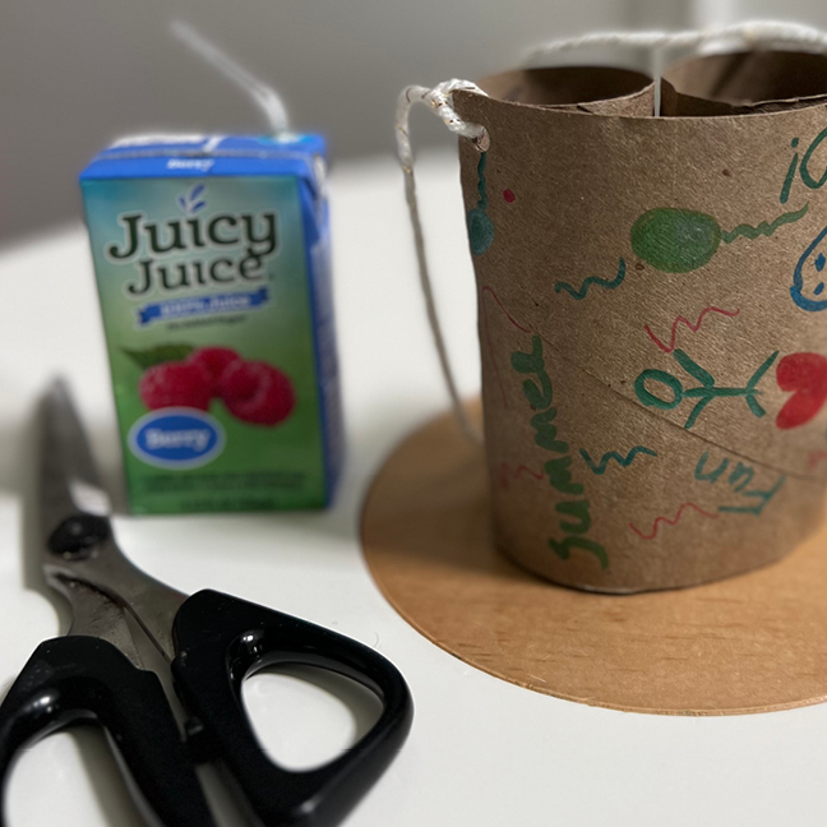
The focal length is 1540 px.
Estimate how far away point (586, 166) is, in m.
0.320
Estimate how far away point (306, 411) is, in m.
0.388
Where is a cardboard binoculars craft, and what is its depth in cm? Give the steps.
Location: (663, 306)
Edge pixels: (628, 590), (697, 58)
Span in the image = sqrt((697 - 628)**2 + (590 - 58)**2) = 536 px
Physical span ~ 11.8 cm
Depth = focal length * physical span / span in the image = 1540 * 11.8 / 536 = 33.9 cm
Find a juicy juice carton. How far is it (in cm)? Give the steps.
Location: (218, 319)
Edge pixels: (195, 138), (241, 508)
Span in the image = sqrt((241 - 195)**2 + (508 - 138)**2) = 373 px
Physical span ~ 9.1 cm
Depth = focal length * physical span / span in the image = 1540 * 9.1 / 373 = 37.6 cm
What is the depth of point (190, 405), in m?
0.386
